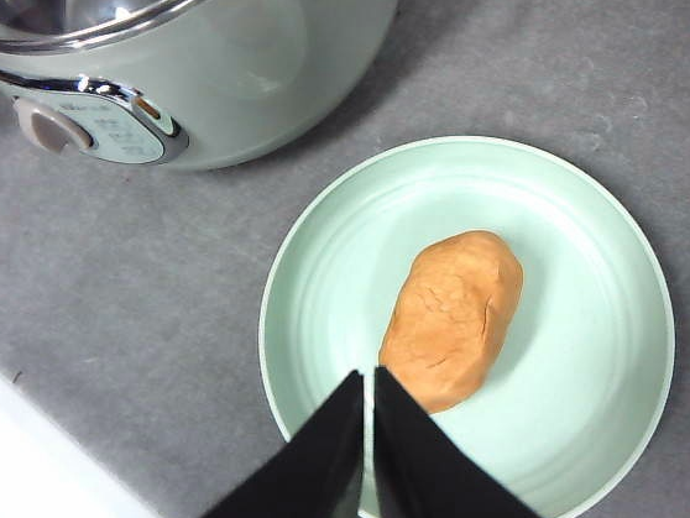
The z-distance from the camera to point column 450, row 12 is three hundred fifty-five millimetres.
A string stretched from point column 320, row 155 to point column 544, row 8 would measure one hundred sixty-four millimetres.
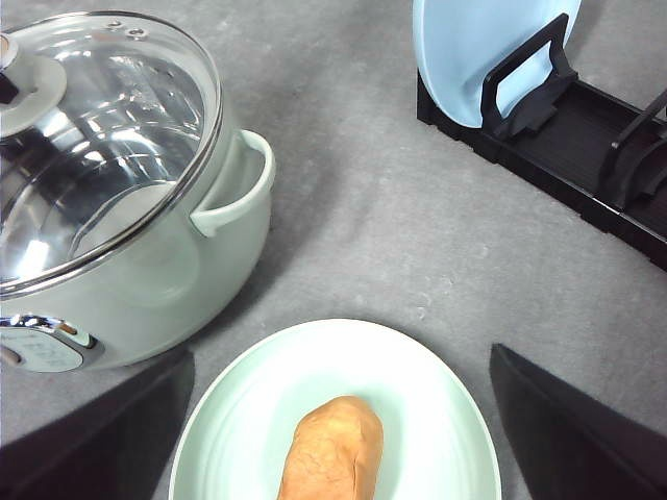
The z-distance from the camera to point column 7, row 243 is three hundred eighty-three millimetres.
A string stretched from point column 538, row 189 to point column 205, row 158 would measure two hundred seventy-six millimetres.
